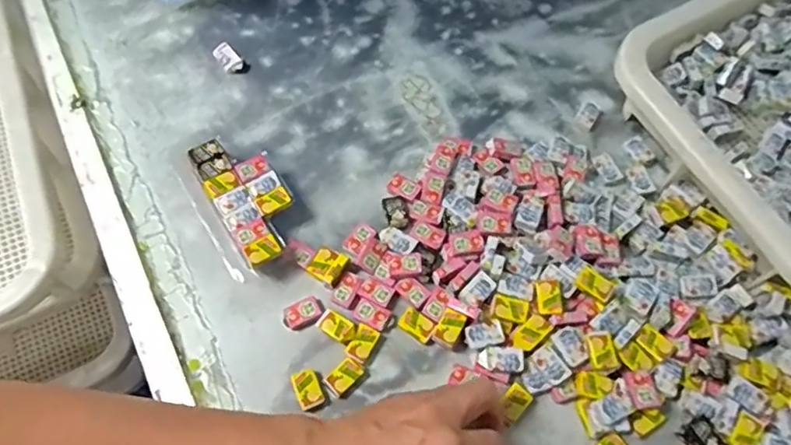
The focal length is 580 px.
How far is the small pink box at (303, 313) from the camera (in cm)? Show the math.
Opposite edges: (283, 323), (322, 304)
Actual size ≈ 3.3 cm
Size in pixels = √((322 − 283)² + (323 − 304)²) = 43 px
Depth = focal length × actual size ÷ size in pixels = 580 × 3.3 ÷ 43 = 44.5 cm
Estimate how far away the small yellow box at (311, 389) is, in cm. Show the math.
Opposite edges: (301, 369), (316, 409)
Actual size ≈ 3.1 cm
Size in pixels = √((316 − 301)² + (409 − 369)²) = 43 px
Depth = focal length × actual size ÷ size in pixels = 580 × 3.1 ÷ 43 = 41.8 cm
